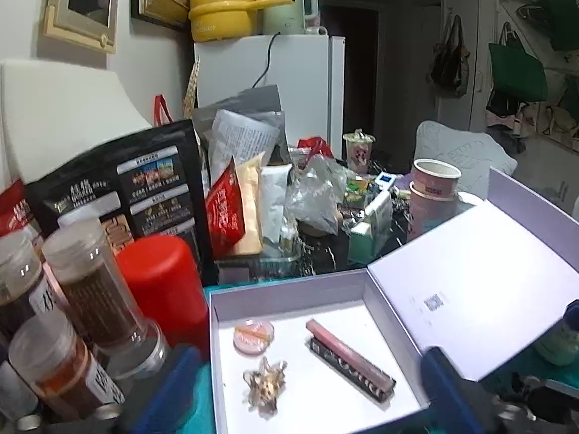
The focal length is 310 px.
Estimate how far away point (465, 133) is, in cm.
79.2
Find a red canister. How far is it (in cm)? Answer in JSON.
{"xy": [157, 284], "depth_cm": 28.6}
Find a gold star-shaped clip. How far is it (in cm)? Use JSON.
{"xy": [264, 385], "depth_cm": 31.0}
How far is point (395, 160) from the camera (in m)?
3.234
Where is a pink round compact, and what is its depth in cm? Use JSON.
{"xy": [253, 334], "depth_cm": 39.4}
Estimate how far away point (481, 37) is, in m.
1.332
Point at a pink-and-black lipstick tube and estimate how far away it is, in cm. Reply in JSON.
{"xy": [350, 366], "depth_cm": 34.3}
